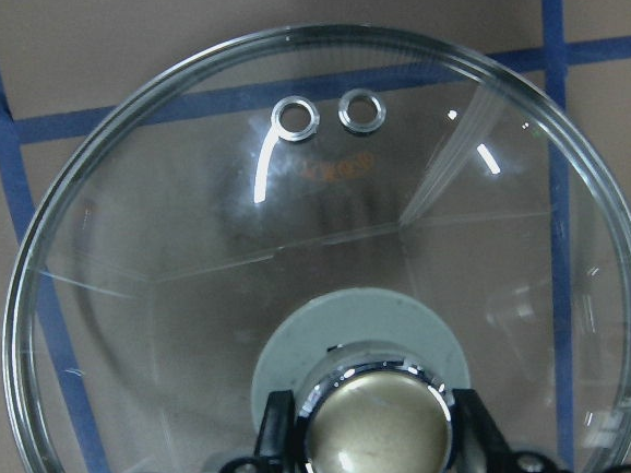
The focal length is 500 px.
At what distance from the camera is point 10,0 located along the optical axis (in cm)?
19.5

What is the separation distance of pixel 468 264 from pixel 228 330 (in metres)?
0.117

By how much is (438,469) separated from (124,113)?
0.158 metres

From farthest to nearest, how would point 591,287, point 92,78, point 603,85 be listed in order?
point 591,287, point 603,85, point 92,78

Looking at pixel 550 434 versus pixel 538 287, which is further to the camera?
pixel 550 434

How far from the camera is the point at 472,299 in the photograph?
245mm

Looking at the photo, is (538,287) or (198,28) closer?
(198,28)

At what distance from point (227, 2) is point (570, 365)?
24.0 cm

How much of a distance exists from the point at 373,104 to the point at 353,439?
13.6 centimetres

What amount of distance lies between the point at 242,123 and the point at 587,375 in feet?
0.714

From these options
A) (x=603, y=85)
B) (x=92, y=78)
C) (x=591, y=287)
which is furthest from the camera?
(x=591, y=287)

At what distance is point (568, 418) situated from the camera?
267mm

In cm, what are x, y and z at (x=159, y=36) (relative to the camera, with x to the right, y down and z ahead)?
(-6.2, -8.0, 20.4)

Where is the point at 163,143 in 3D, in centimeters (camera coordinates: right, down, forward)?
(-6.2, -3.8, 20.8)

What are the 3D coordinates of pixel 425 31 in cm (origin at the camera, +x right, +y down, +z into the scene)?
(4.7, -8.8, 21.5)

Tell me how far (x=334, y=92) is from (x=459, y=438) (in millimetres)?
141

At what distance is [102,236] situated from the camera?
215mm

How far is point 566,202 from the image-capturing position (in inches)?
9.20

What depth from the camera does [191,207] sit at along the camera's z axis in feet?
0.712

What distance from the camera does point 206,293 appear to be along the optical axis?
0.227m

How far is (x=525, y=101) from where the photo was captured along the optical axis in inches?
7.63

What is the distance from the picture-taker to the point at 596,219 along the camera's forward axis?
23.7 centimetres

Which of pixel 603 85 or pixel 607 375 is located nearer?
pixel 603 85
